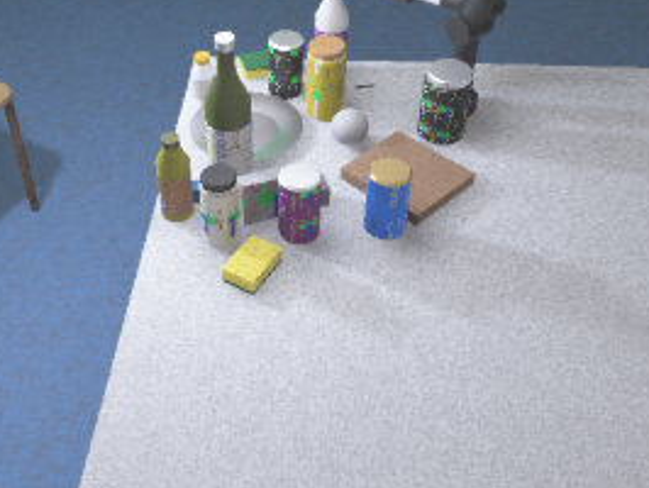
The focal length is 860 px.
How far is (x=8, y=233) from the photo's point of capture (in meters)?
2.538

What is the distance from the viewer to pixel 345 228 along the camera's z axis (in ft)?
4.651

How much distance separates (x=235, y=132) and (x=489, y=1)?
0.479 metres

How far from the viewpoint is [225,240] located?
53.44 inches

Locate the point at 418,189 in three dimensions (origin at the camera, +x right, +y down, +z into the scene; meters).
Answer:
(0.151, -0.093, 1.454)

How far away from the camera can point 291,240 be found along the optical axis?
1.377 metres

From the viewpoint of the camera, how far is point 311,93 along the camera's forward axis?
5.165 ft

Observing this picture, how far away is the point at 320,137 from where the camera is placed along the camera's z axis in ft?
5.184

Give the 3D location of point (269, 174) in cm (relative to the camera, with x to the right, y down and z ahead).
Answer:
(-8.8, -11.3, 137.4)

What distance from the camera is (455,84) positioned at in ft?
4.844

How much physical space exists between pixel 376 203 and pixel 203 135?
390 millimetres

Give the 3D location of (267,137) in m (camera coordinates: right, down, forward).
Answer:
(-0.105, -0.196, 1.569)

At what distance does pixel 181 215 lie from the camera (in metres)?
1.403

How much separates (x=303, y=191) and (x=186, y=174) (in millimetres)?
196

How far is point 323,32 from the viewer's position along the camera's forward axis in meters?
1.617

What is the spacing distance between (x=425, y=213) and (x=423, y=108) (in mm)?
220
